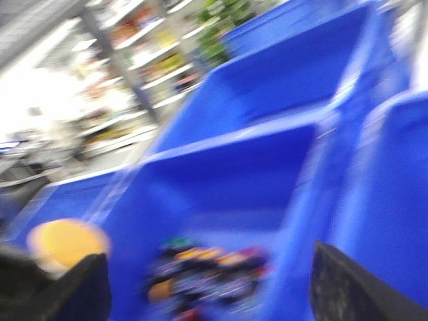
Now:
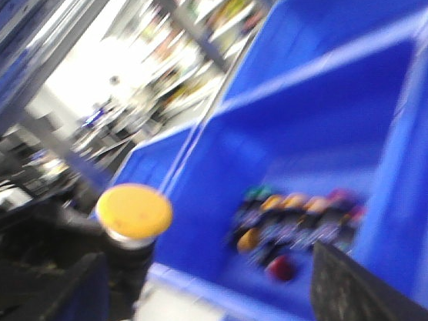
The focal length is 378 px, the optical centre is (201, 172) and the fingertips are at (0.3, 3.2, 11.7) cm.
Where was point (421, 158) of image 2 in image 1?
[318, 225]
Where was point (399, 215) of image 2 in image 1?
[300, 272]
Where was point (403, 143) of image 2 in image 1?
[309, 210]
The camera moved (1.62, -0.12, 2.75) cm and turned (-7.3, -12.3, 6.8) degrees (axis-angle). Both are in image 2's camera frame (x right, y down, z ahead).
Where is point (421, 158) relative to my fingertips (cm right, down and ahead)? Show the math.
Same point in image 1: (318, 225)
Lens distortion: small
With the camera's turn undone = (318, 225) rotated by (7.3, 12.3, -6.8) degrees = (417, 159)
Parallax in x = 417 - 421 = -4 px, too small to triangulate
Estimated depth ≈ 30.5 cm
Right of the camera ≈ 17.5 cm
Down from the camera ≈ -1.1 cm
Offset = (right, down, depth) - fingertips = (17.5, -1.1, 30.5) - (0.3, 3.2, 11.7) = (17.2, -4.3, 18.8) cm
Is that point where the fingertips would close? no
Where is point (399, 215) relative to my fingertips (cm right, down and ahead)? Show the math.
Same point in image 1: (300, 272)
Lens distortion: small
With the camera's turn undone = (300, 272) rotated by (7.3, 12.3, -6.8) degrees = (399, 210)
Parallax in y = 210 - 215 = -5 px, too small to triangulate
Estimated depth ≈ 28.6 cm
Right of the camera ≈ 14.8 cm
Down from the camera ≈ 3.2 cm
Offset = (right, down, depth) - fingertips = (14.8, 3.2, 28.6) - (0.3, 3.2, 11.7) = (14.5, 0.0, 16.9) cm
Is that point where the fingertips would close? no
